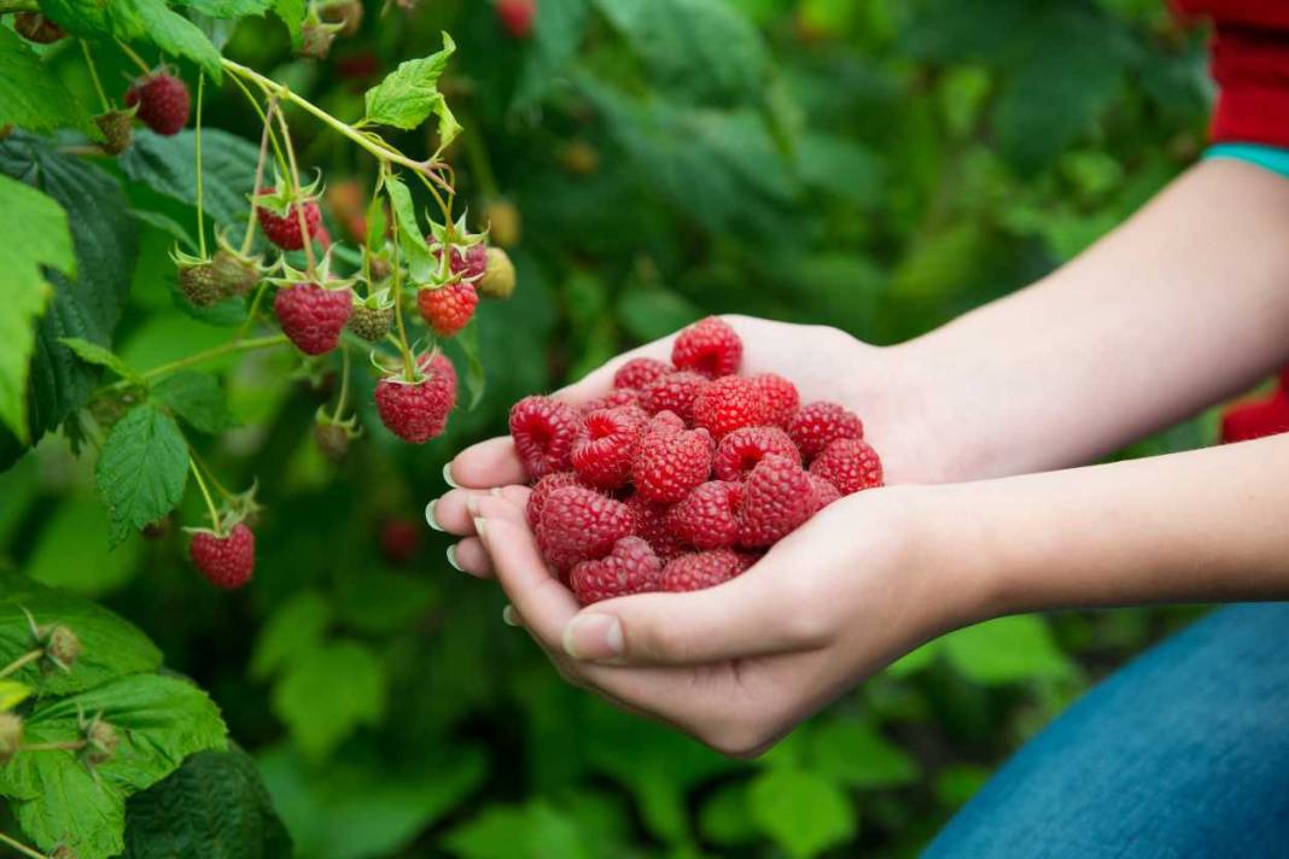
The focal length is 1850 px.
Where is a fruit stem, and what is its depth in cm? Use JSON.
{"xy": [199, 169], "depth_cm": 38.3}
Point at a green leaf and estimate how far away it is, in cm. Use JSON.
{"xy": [140, 471], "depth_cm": 40.0}
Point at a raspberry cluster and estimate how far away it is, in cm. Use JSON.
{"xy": [681, 469], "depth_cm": 45.3}
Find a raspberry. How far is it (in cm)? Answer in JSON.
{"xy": [581, 526], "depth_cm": 43.5}
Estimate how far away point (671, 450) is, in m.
0.45
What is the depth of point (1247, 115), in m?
0.54
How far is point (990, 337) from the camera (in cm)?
52.3
